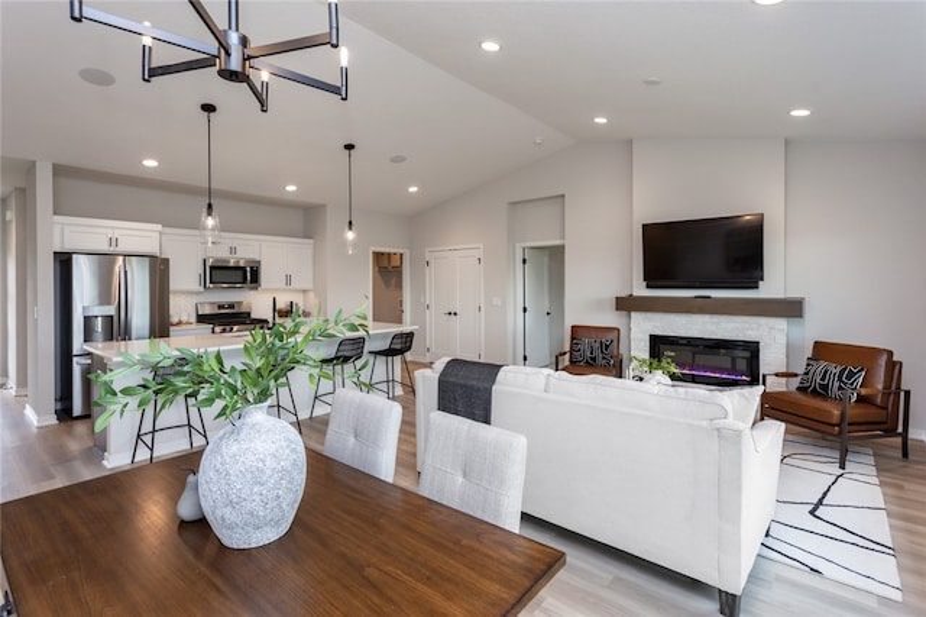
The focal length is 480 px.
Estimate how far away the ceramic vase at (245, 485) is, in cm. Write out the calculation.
Edge pixels: (254, 405), (254, 548)
Real span: about 37.6 cm
Apparent span = 548 - 405 = 143 px
Depth = focal length * real span / apparent span = 480 * 37.6 / 143 = 126.2 cm
